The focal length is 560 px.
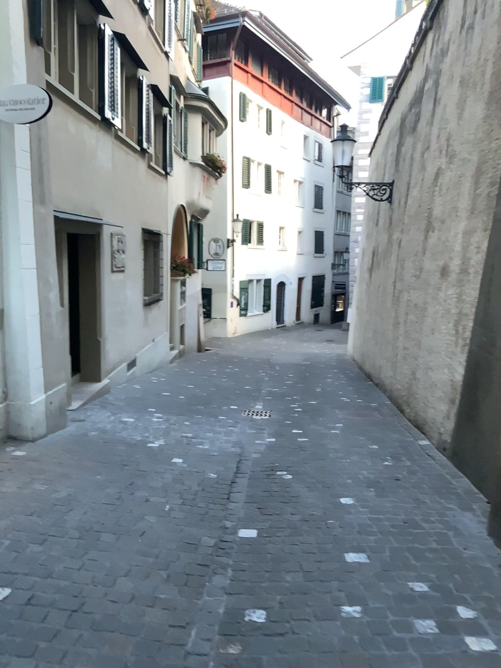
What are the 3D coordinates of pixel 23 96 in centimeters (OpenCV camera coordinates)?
(-178, -182, 439)

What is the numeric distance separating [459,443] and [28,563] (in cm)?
318

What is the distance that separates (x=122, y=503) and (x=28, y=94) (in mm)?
3276

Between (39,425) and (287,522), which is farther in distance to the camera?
(39,425)

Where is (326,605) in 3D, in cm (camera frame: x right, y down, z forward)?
(33, 119, 237)

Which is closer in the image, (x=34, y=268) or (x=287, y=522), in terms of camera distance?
(x=287, y=522)

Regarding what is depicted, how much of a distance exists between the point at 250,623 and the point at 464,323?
3098 mm

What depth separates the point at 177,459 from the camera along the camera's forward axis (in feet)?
14.7

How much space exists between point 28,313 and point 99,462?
1.43m

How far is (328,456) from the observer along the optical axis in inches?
183

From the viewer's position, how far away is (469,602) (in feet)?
7.85

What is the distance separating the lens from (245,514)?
11.1ft

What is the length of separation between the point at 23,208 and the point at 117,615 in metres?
3.44

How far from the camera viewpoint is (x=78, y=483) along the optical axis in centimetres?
375

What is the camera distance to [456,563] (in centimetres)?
275

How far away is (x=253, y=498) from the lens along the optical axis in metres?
3.67

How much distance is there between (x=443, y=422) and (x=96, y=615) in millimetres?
3285

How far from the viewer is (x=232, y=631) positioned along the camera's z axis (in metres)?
2.18

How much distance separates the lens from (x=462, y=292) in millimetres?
4656

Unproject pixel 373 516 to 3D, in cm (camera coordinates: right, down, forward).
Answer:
(74, 114, 335)
